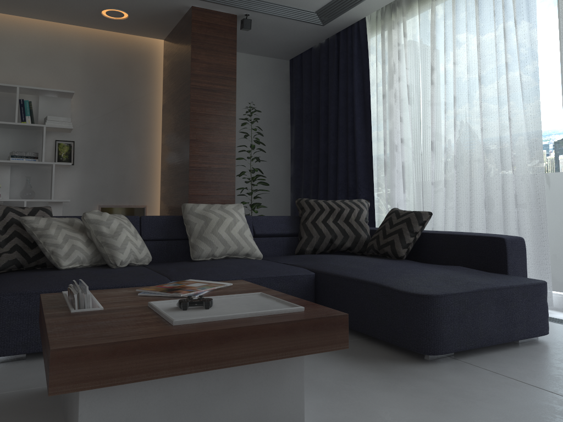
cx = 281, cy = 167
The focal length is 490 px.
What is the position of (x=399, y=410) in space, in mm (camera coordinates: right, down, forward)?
(383, 789, 1579)

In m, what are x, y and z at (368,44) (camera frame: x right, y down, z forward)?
(0.87, -1.23, 4.85)

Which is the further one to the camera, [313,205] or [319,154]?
[319,154]

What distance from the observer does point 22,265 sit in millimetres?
2672

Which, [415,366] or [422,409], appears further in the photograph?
[415,366]

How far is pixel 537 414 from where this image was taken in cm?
155

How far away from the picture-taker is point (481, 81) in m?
3.61

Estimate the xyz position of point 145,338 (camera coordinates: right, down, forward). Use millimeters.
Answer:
(-326, 410, 1164)

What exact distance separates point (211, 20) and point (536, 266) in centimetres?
344

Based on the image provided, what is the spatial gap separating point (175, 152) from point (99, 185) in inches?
38.8

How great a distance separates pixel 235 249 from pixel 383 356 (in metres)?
1.33

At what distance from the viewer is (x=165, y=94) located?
528 centimetres

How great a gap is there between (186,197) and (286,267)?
1.83m

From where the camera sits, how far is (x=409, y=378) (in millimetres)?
1877

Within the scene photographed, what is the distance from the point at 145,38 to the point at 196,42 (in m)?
1.24

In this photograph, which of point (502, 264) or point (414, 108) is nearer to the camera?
point (502, 264)

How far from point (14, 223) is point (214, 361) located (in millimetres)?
1978

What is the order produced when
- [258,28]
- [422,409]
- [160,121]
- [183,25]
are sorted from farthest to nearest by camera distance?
1. [160,121]
2. [258,28]
3. [183,25]
4. [422,409]

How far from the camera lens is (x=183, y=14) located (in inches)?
186

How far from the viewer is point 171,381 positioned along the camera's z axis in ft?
4.20

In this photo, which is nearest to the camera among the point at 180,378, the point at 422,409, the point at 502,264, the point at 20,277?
the point at 180,378

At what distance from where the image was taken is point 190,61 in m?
4.51

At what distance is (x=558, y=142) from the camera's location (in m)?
3.22
